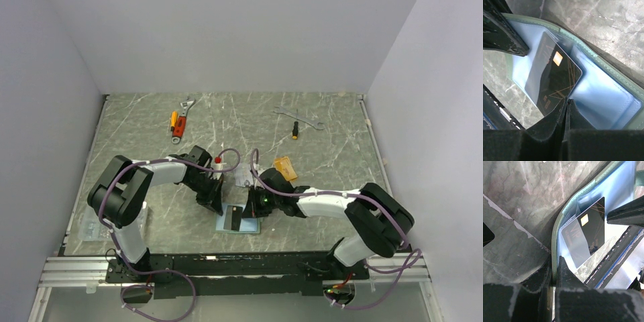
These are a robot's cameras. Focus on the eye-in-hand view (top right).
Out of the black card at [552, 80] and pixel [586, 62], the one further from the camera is the black card at [552, 80].
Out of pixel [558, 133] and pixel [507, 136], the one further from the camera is pixel [558, 133].
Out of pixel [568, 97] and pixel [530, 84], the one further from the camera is pixel [530, 84].
